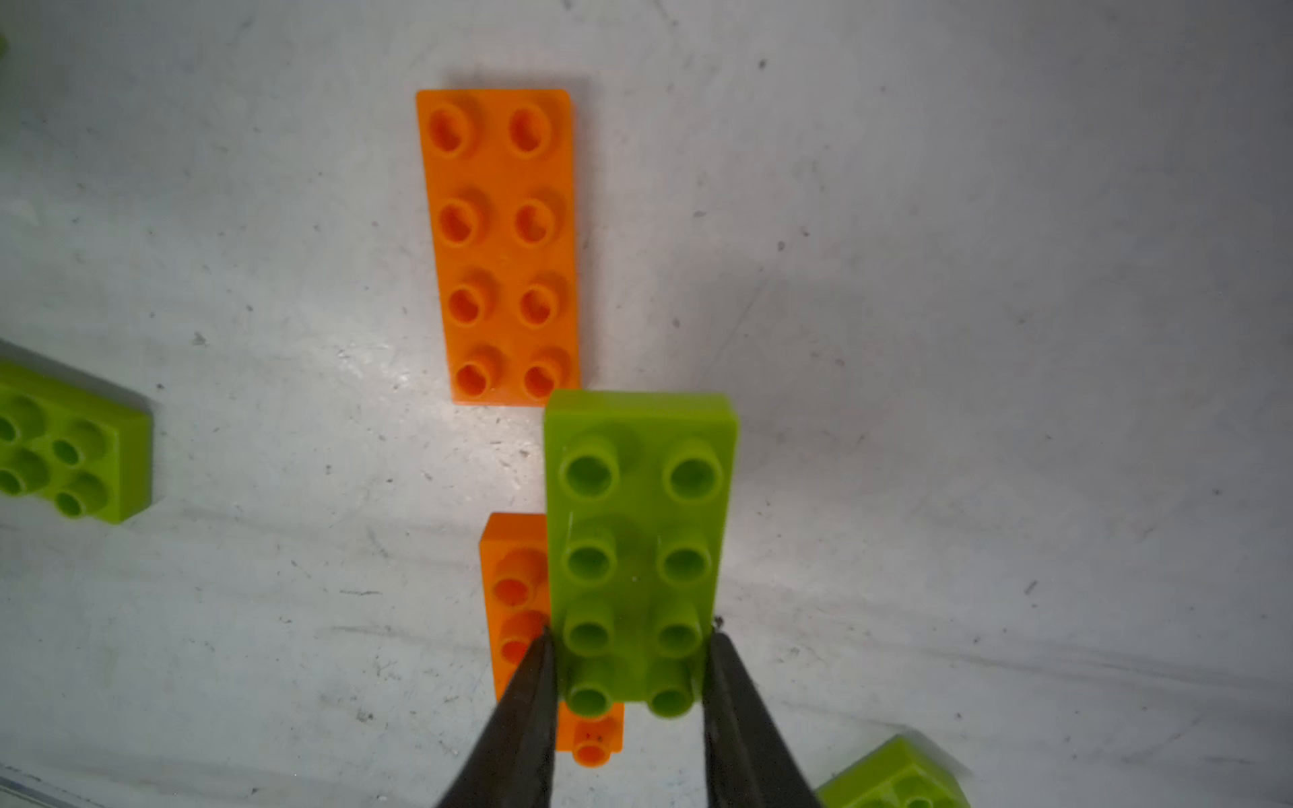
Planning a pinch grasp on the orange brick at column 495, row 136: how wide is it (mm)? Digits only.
31
